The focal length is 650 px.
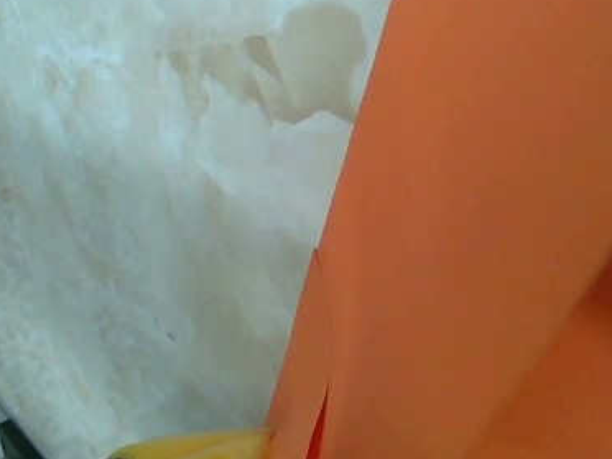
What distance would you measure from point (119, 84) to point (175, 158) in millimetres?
36

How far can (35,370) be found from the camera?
1.283 ft

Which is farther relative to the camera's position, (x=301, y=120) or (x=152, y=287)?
(x=152, y=287)

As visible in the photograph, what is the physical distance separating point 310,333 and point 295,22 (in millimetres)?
76

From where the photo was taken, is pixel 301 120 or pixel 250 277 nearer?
pixel 301 120

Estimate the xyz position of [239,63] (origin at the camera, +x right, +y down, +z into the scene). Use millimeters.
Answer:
(-16, -41, 159)

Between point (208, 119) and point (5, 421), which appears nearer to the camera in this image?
point (208, 119)

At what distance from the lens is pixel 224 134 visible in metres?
0.17

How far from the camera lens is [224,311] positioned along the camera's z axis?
0.20m

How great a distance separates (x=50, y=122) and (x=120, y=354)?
0.10 m

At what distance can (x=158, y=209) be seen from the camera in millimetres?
213

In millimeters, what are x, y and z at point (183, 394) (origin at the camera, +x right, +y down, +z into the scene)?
(-45, 61, 239)

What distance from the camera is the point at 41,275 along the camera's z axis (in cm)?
32.7

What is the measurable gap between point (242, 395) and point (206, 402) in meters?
0.03

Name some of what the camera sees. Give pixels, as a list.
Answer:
- orange folds [556,147]

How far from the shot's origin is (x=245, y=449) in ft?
0.27

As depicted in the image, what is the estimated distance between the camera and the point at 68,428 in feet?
1.21

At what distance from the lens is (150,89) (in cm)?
19.4
